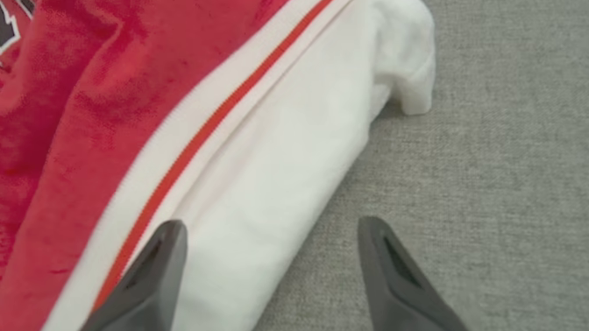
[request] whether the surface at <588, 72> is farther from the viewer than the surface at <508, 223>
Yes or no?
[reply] Yes.
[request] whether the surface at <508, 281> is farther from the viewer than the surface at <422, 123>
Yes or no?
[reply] No.
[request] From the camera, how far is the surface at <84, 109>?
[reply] The depth is 11.7 cm.
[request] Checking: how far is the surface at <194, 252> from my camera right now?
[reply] Depth: 11.1 cm.
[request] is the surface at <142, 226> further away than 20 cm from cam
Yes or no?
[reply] No.
